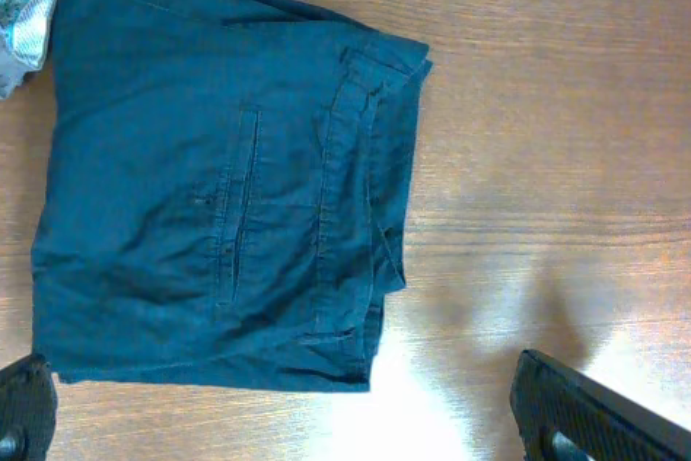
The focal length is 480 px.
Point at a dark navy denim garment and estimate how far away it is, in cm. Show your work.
Pixel: (219, 244)
Endpoints: (50, 164), (406, 196)
Span in the image = √((406 - 50)² + (196 - 164)²) = 357 px
Physical span ≈ 25.0 cm
Distance = focal length × physical span / span in the image = 480 × 25.0 / 357 = 33.6 cm
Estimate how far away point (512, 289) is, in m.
0.407
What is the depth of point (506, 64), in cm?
40.9
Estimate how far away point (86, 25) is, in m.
0.289
